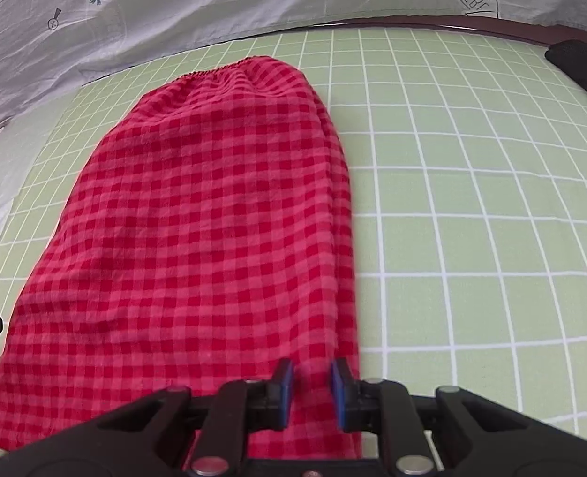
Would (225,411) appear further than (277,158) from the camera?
No

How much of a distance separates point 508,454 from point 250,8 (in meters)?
0.583

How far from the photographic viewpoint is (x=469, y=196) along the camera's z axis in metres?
0.226

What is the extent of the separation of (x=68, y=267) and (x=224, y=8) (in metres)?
0.460

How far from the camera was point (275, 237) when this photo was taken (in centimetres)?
21.2

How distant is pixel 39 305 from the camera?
0.178 m

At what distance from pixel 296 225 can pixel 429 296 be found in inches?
3.53

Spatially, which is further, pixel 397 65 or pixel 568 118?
pixel 397 65

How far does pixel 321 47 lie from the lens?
0.420 metres

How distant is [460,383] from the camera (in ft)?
0.497

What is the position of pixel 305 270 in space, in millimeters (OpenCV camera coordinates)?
(6, 17, 187)

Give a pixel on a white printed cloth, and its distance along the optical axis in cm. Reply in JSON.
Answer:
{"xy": [214, 1], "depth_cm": 44.6}

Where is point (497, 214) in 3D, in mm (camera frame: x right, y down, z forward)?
(141, -20, 213)

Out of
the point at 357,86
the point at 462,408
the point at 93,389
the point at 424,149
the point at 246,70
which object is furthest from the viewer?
the point at 357,86

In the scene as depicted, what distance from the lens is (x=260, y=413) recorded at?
3.30 inches

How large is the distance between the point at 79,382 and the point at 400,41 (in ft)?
1.679

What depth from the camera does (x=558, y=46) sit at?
1.168ft

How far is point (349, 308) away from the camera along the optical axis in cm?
18.0
